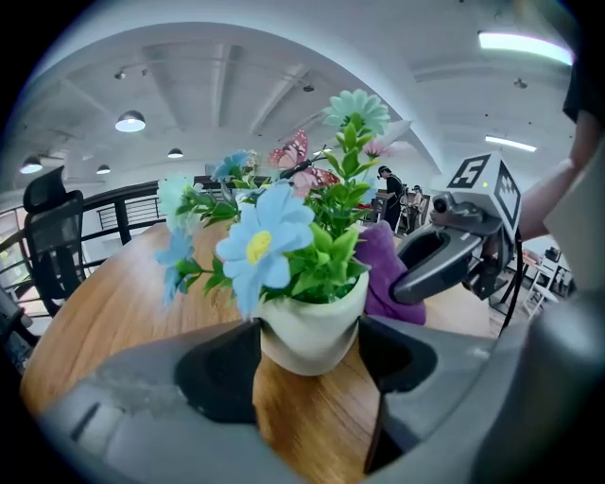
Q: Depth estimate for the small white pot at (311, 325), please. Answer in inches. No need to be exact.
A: Its depth is about 3 in.
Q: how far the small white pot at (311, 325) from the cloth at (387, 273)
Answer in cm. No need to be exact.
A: Looks like 9 cm.
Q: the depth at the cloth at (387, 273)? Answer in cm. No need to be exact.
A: I'd estimate 12 cm.
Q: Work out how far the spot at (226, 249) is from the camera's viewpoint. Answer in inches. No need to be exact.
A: Maybe 2 in.
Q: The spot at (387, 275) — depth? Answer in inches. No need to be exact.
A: The camera is 5 in from the spot at (387, 275).
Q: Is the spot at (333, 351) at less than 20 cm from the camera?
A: yes
